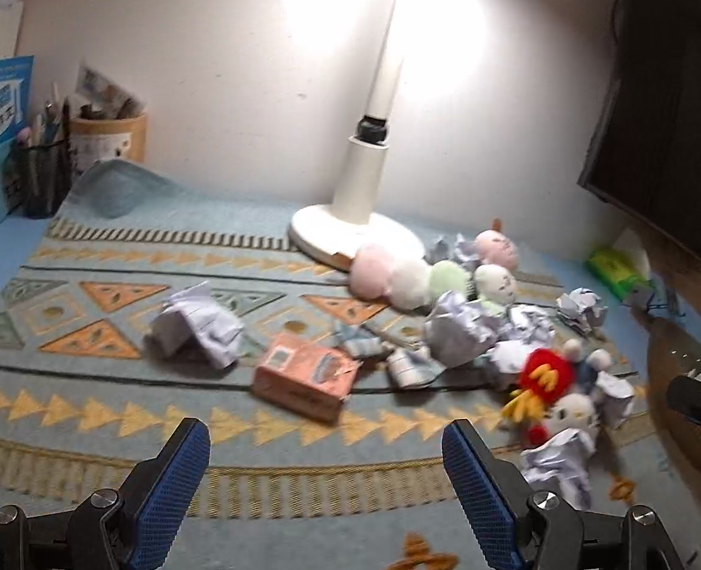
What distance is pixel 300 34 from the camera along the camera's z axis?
1.239ft

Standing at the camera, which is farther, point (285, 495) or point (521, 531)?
point (285, 495)

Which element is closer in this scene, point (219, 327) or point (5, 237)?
point (219, 327)

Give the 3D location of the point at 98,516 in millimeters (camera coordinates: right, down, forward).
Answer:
(-52, 47, 53)

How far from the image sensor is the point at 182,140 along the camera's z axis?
410 millimetres

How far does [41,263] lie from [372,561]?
1.202ft

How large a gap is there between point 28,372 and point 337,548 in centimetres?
22.0

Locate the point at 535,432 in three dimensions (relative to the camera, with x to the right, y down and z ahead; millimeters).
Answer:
(130, 97, 221)

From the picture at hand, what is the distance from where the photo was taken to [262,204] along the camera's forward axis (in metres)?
0.470

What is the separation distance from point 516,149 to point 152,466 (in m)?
0.594

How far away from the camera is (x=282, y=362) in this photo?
0.221 metres

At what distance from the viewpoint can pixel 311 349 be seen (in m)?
0.238

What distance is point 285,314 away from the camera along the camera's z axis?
29.4 centimetres

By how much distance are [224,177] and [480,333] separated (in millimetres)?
362

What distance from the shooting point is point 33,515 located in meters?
0.105

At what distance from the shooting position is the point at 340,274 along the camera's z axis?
0.368 m

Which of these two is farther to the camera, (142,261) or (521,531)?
(142,261)

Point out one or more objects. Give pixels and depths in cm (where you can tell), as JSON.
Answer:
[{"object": "pen holder", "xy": [45, 175], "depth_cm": 32.2}, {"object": "crumpled paper ball", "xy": [196, 326], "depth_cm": 21.3}, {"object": "pink carton", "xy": [306, 375], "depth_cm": 21.5}, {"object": "amber bowl", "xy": [691, 357]}]
